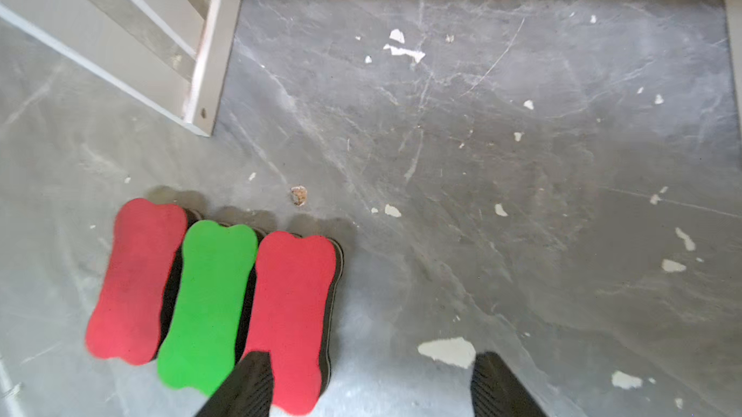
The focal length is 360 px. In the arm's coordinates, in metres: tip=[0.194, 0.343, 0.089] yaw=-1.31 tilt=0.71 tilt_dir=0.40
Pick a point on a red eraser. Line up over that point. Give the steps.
Red eraser: at (123, 333)
Going straight down, the gripper lands at: (387, 321)
Offset right in the image ≈ -0.120 m
Offset up in the image ≈ -0.005 m
Image right, in the arm's axes = (cos(yaw), sin(yaw)) = (cos(-1.31), sin(-1.31)) = (0.258, -0.966)
Image up, in the arm's axes = (-sin(yaw), cos(yaw)) = (0.966, 0.258)
Move = offset right · image right + offset up · image up = -0.120 · (0.258, -0.966) + (-0.005) · (0.966, 0.258) = (-0.036, 0.115) m
New position = tip + move = (0.194, 0.343) + (-0.036, 0.115) = (0.158, 0.458) m
Distance to move = √((-0.036)² + 0.115²) = 0.121 m
Lined up already (within 0.02 m)? 0.121 ≥ 0.02, so no
